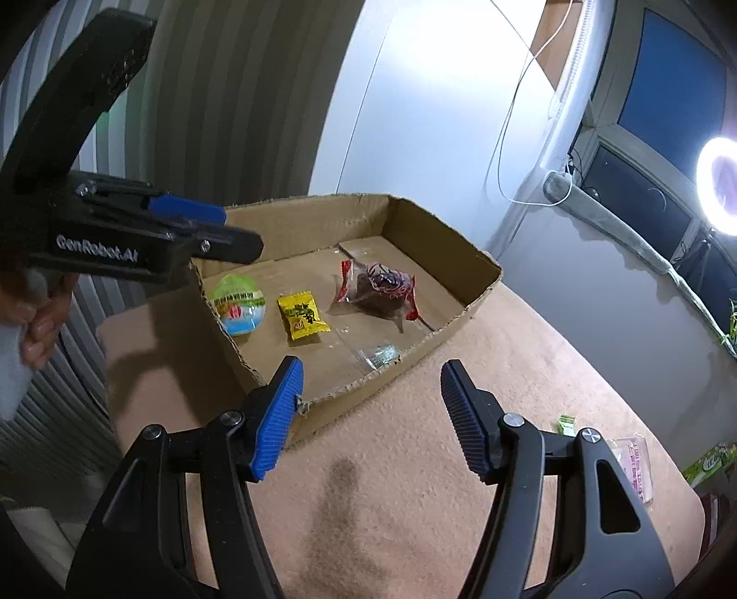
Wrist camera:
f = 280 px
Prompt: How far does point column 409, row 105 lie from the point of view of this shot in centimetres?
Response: around 26.4 centimeters

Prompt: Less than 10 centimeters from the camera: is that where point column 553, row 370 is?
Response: no

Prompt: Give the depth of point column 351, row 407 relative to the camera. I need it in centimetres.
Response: around 16.5 centimeters

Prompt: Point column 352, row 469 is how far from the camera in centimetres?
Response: around 14.2 centimeters

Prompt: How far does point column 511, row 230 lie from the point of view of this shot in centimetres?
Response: around 71.2 centimeters

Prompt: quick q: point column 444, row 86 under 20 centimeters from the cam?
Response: no

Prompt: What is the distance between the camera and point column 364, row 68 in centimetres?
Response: around 19.4 centimeters

